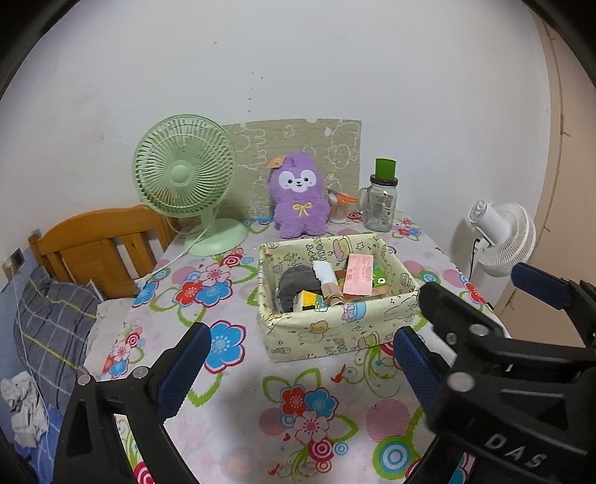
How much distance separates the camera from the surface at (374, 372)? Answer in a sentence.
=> The z-distance from the camera to the surface at (374, 372) is 0.267m.
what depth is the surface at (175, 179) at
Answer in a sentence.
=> The scene depth at the surface at (175, 179) is 0.358m.
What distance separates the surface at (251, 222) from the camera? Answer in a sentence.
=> The distance between the lens and the surface at (251, 222) is 0.648m.
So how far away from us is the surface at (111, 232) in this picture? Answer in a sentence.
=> The surface at (111, 232) is at a depth of 0.587m.
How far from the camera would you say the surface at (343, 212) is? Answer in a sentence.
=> The estimated depth of the surface at (343, 212) from the camera is 0.607m.
